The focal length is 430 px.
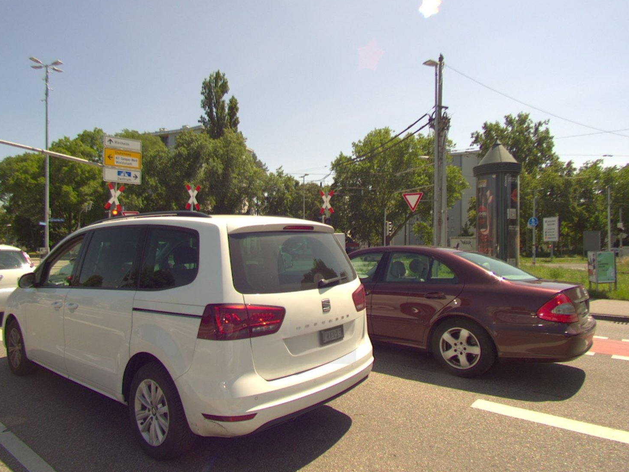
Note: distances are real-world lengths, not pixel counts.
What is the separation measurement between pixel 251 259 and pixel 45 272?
9.70 feet

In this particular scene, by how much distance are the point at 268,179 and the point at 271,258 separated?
5538cm

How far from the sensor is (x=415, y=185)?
200 ft

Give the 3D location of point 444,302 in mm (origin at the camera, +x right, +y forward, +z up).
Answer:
(1440, 4946, -729)

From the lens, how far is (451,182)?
6333 centimetres

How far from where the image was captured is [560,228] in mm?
44627

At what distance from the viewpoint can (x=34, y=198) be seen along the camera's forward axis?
64469 mm

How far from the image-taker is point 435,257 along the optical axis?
5.23 m

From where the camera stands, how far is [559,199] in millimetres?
79353

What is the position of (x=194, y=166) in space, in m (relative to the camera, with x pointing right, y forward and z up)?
(-14.99, 52.67, 8.41)

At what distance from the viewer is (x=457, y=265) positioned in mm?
5148

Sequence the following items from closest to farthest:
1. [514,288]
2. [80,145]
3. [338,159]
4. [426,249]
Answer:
1. [514,288]
2. [426,249]
3. [80,145]
4. [338,159]

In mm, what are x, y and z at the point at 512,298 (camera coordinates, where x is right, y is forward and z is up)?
(2019, 4611, -628)

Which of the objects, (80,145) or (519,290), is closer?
(519,290)

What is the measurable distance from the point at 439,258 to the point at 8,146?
18.4 meters

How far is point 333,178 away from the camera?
7203cm

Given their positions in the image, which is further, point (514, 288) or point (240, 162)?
point (240, 162)

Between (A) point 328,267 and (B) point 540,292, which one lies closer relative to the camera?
(A) point 328,267

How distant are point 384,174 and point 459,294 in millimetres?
58485

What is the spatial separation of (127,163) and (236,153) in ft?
114

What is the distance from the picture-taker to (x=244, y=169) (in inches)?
2109

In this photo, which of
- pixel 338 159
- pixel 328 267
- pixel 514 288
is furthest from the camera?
pixel 338 159

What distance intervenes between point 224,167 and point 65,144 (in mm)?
23325
